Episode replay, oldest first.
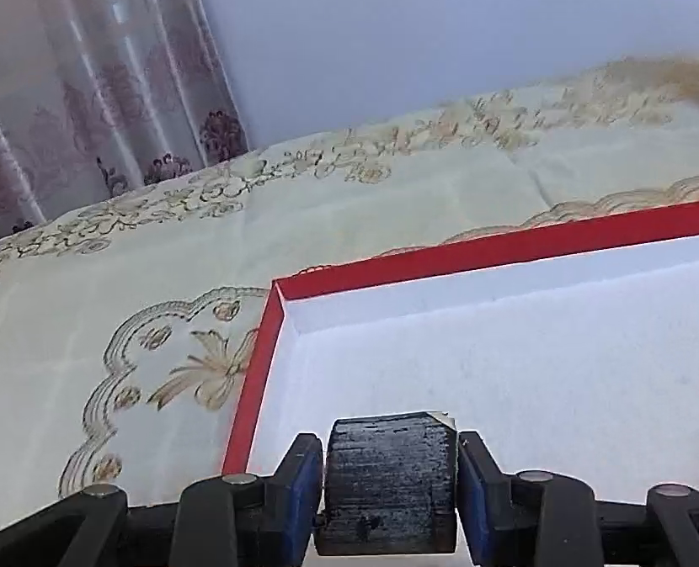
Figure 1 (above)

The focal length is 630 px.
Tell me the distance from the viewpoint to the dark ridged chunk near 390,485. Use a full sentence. From where the picture was taken, the dark ridged chunk near 390,485 is about 12.6 centimeters away.
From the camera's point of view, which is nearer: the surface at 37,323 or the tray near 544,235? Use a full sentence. Looking at the surface at 37,323 and the tray near 544,235, what sits nearer the lens is the tray near 544,235.
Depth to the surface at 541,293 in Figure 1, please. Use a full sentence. Along the camera's viewing axis, the surface at 541,293 in Figure 1 is 30.9 centimeters out.
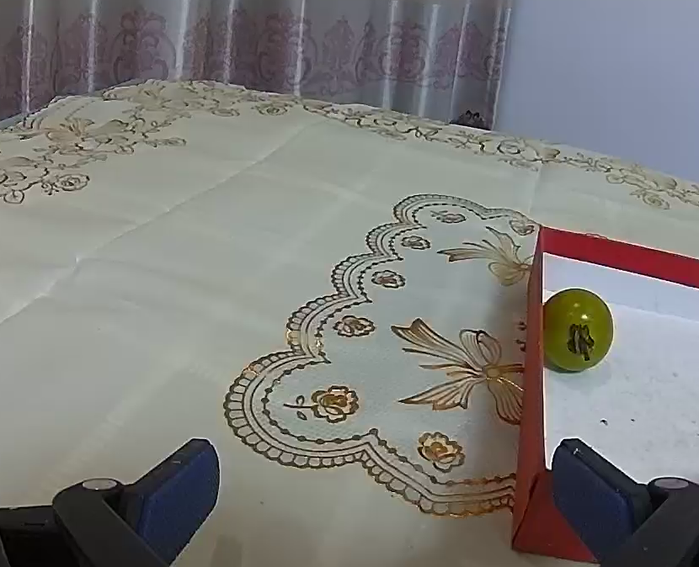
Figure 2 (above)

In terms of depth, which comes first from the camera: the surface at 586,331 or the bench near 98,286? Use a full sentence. In the comparison between the surface at 586,331 and the bench near 98,286, the closer to the camera is the surface at 586,331.
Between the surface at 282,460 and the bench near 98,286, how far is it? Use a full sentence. The real-world distance between the bench near 98,286 and the surface at 282,460 is approximately 14.3 centimeters.
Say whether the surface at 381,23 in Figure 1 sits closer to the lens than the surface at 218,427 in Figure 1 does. no
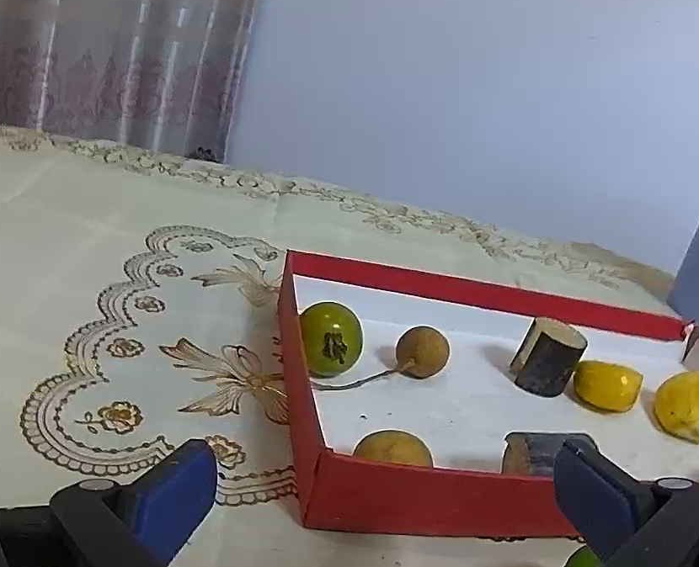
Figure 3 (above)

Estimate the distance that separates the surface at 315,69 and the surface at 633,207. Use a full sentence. The 3D distance between the surface at 315,69 and the surface at 633,207 comes to 72.6 centimeters.
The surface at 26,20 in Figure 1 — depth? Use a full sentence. The camera sees the surface at 26,20 in Figure 1 at a depth of 84.3 centimeters.
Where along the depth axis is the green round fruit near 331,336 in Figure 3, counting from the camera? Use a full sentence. The distance from the camera to the green round fruit near 331,336 in Figure 3 is 28.8 centimeters.
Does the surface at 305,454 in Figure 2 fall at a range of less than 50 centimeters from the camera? yes
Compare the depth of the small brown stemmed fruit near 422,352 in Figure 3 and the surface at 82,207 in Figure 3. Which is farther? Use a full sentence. Of the small brown stemmed fruit near 422,352 in Figure 3 and the surface at 82,207 in Figure 3, the camera is farther from the surface at 82,207 in Figure 3.
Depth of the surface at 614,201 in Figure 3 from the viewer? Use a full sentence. The distance between the lens and the surface at 614,201 in Figure 3 is 118.6 centimeters.
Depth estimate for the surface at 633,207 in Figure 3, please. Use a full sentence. Seen from the camera, the surface at 633,207 in Figure 3 lies at a depth of 117.3 centimeters.
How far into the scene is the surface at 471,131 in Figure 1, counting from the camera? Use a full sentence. From the look of it, the surface at 471,131 in Figure 1 is 52.0 centimeters from the camera.
